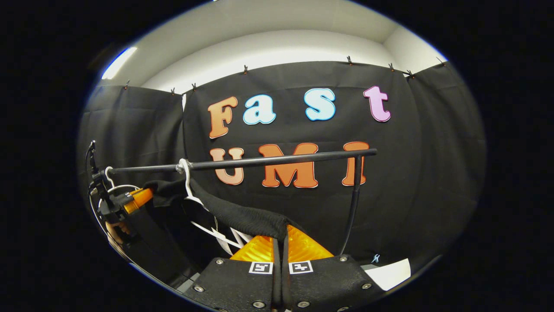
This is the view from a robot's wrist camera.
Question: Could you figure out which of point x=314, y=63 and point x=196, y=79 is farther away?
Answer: Out of point x=314, y=63 and point x=196, y=79, the one further from the camera is point x=196, y=79.

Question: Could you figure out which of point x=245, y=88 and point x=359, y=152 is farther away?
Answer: Out of point x=245, y=88 and point x=359, y=152, the one further from the camera is point x=245, y=88.

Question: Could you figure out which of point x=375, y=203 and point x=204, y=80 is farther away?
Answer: Out of point x=375, y=203 and point x=204, y=80, the one further from the camera is point x=204, y=80.

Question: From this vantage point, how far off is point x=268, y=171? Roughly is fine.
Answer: Looking through the camera, point x=268, y=171 is about 94 cm away.

